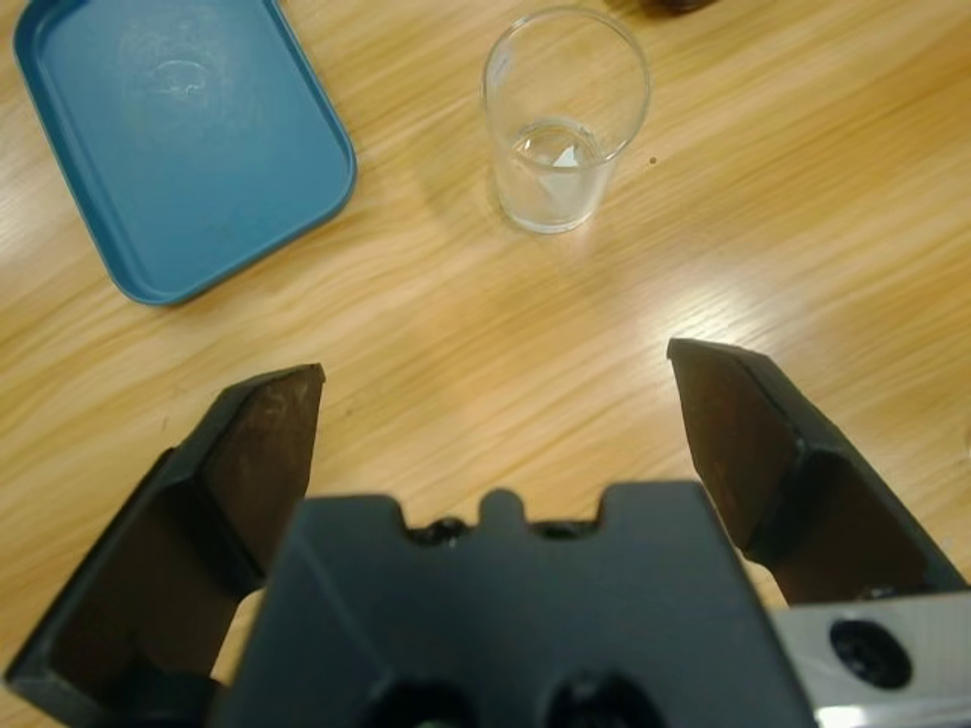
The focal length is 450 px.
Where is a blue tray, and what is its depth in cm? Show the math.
Position in the image: (179, 135)
Edge pixels: (62, 172), (305, 57)
Apparent size = √((305 - 62)² + (172 - 57)²) = 269 px
Actual size ≈ 17.8 cm
Depth = focal length · actual size / apparent size = 450 · 17.8 / 269 = 29.8 cm
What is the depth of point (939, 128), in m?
0.260
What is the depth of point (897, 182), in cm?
26.2
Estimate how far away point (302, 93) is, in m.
0.280
